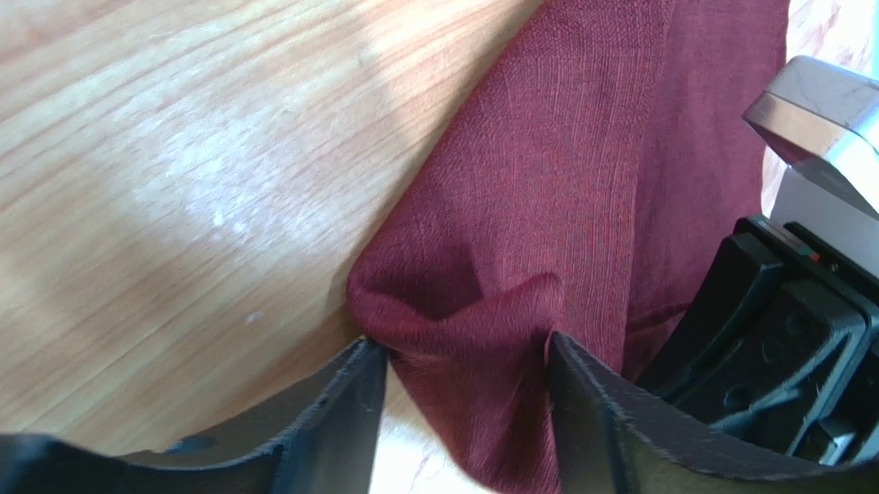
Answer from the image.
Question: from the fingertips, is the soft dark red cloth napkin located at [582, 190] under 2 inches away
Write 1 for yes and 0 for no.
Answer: 0

